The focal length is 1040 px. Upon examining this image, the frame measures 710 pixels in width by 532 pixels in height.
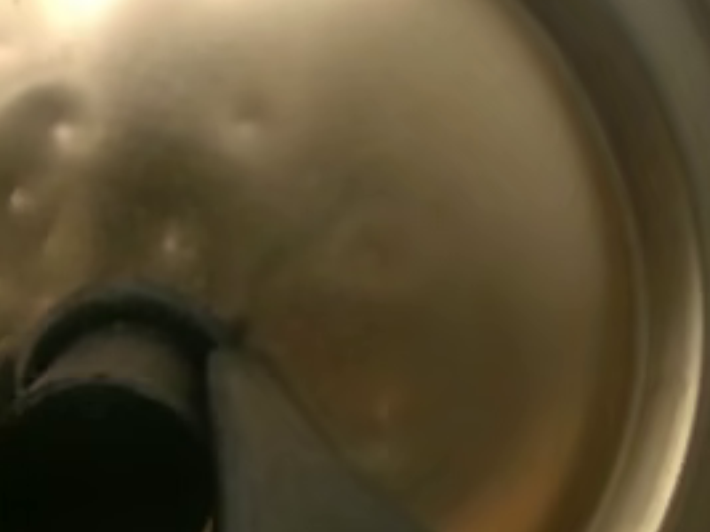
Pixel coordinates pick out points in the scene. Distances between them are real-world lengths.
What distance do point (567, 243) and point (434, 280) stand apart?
0.019 metres

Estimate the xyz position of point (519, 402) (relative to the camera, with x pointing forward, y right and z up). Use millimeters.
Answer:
(153, 23, -19)

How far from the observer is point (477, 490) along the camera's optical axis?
6.07 inches

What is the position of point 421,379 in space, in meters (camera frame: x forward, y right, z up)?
(0.151, 0.009, -0.015)

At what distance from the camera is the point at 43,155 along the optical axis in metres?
0.136

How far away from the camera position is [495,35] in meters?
0.143

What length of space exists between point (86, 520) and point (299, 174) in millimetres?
55

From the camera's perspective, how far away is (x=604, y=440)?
155 mm

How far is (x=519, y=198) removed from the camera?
14.7 cm

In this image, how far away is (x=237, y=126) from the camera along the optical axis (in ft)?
0.458

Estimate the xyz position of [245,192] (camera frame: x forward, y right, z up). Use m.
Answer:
(0.142, -0.015, 0.010)

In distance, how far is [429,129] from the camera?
144 millimetres

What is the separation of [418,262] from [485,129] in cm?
2.1

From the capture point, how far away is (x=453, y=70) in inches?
5.63

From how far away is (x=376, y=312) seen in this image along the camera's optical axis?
0.148m
